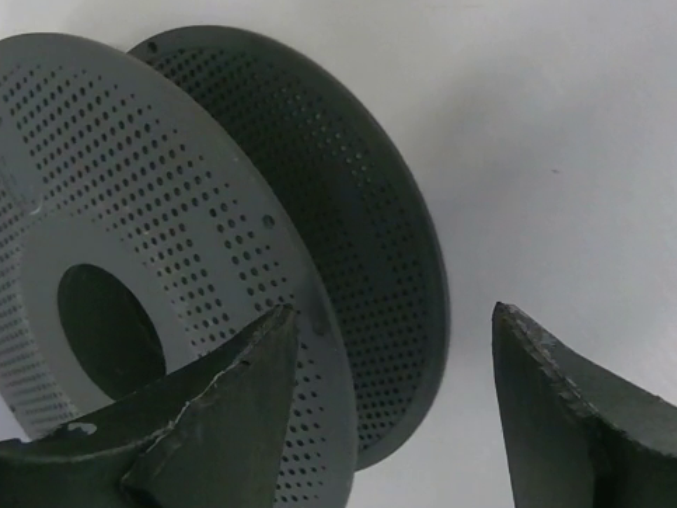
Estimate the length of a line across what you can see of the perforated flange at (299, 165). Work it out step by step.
Actual size ≈ 15.3 cm
Endpoints: (223, 28), (431, 402)
Apparent size = √((431 − 223)² + (402 − 28)²) = 428 px
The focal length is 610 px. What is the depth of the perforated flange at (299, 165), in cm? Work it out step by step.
Depth = focal length × actual size / apparent size = 610 × 15.3 / 428 = 21.8 cm
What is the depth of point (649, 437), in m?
0.07
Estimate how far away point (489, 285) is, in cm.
19.6
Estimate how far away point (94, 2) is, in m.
0.24
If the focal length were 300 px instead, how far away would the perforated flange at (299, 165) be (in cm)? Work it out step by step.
Depth = focal length × actual size / apparent size = 300 × 15.3 / 428 = 10.7 cm
